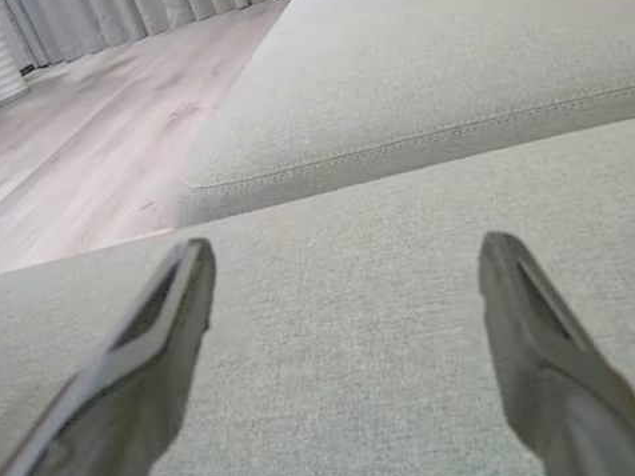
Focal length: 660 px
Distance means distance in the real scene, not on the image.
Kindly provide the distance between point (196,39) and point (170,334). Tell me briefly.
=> It's about 3307 mm.
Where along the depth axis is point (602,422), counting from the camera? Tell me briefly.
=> Depth: 72 mm.
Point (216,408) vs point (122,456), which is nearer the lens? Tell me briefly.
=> Point (122,456), I think.
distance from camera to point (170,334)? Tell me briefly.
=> About 90 mm.
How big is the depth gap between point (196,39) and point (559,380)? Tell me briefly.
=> Estimated 3114 mm.
